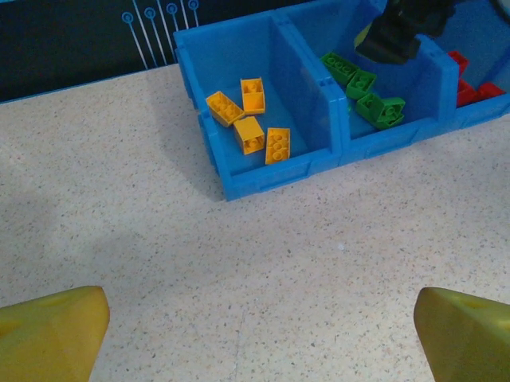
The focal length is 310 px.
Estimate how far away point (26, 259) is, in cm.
38.3
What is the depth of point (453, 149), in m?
0.45
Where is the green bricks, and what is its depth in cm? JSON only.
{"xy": [381, 110], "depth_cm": 42.6}
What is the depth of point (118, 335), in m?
0.33
